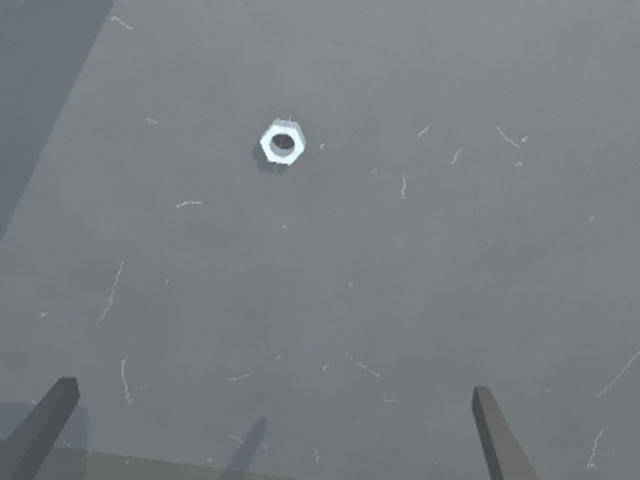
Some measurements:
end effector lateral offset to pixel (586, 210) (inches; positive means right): 5.0
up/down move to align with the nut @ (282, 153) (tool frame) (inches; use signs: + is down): -0.7
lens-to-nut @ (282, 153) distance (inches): 8.8
